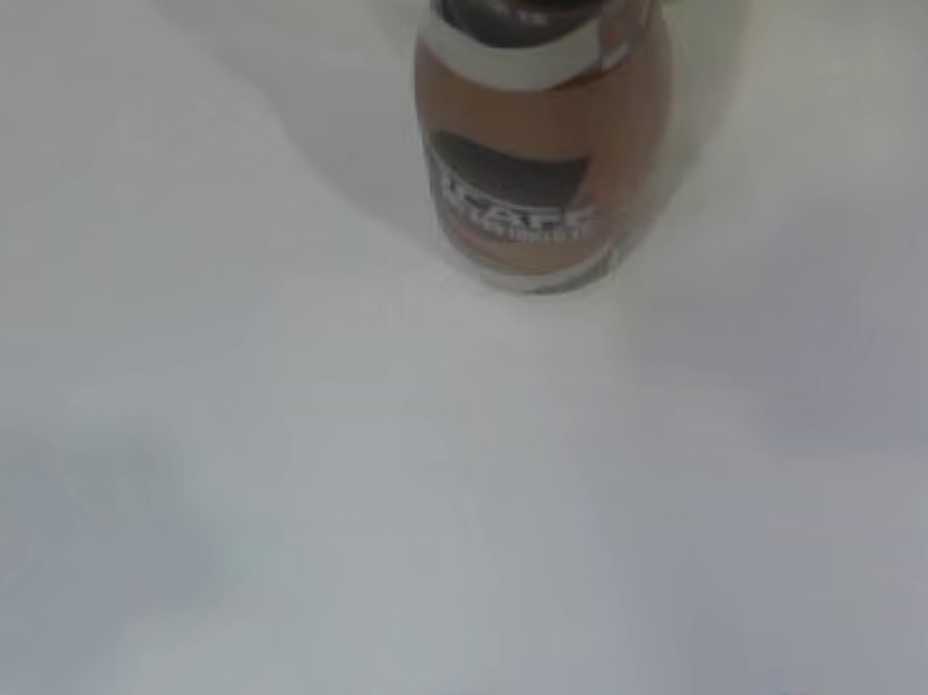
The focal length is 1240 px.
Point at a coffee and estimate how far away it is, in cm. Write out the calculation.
Pixel: (537, 130)
Edges: (415, 96), (671, 96)
Span in pixels = 671 - 415 = 256 px
True span ~ 5.5 cm
Distance = focal length * true span / span in pixels = 1240 * 5.5 / 256 = 26.6 cm
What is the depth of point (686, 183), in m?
0.354
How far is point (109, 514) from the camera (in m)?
0.329
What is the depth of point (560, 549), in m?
0.334
